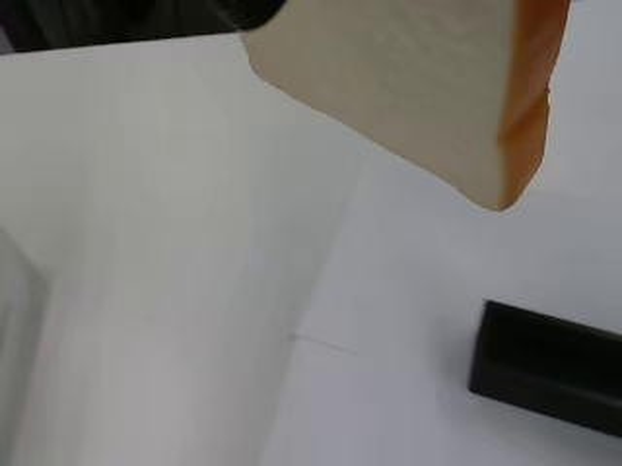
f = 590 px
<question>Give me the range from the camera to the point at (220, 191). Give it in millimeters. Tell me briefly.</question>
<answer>Roughly 492 mm from the viewpoint.</answer>
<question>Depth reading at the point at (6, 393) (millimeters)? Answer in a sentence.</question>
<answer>The point at (6, 393) sits about 403 mm away.</answer>
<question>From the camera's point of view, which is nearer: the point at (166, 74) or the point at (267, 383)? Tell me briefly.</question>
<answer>Going with the point at (267, 383).</answer>
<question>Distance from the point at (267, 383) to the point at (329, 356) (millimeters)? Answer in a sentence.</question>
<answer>The distance is about 129 mm.</answer>
